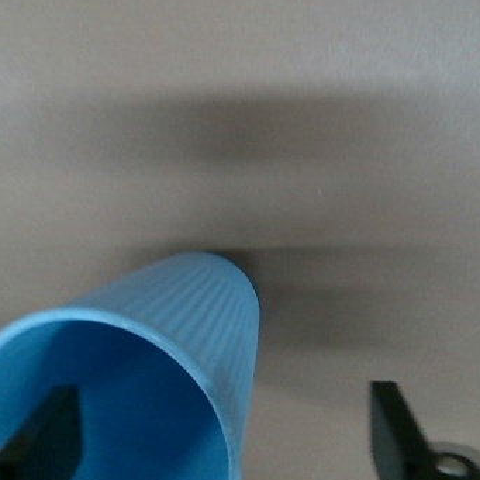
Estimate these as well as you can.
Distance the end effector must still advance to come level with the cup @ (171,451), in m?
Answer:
Roughly 0.028 metres.
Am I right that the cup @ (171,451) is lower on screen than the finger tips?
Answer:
Yes.
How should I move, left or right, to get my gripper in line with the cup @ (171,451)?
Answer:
Left!
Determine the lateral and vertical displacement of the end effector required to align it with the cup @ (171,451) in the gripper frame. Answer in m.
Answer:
0.021 metres to the left, then 0.035 metres down.
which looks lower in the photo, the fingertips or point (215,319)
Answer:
The fingertips.
